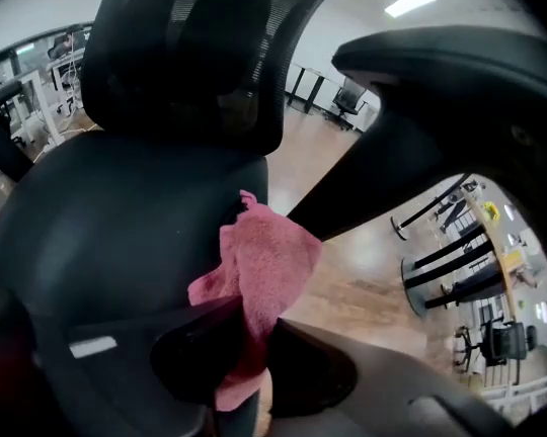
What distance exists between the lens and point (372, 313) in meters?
0.69

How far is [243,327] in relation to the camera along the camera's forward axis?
3.48 inches

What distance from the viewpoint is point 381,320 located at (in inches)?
26.33

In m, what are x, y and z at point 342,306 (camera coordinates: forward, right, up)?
(0.669, 0.356, -0.431)

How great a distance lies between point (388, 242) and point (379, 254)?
0.21 meters

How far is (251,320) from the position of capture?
0.09 meters

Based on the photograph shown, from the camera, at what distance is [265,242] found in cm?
11.5

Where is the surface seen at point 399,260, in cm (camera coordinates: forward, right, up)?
(97.8, 97.0, -30.2)

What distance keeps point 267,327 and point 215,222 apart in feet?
0.40

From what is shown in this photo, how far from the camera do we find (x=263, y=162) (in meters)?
0.27

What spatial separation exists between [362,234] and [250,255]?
3.660 feet

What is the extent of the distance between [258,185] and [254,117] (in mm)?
127

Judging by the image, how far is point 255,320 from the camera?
0.09 metres

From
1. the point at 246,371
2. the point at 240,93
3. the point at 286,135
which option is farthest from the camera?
the point at 286,135

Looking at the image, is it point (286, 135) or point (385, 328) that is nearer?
point (385, 328)

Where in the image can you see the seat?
(105, 223)

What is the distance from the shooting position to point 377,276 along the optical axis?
836 mm

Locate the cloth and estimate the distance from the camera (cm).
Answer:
[263,259], 10.8 cm
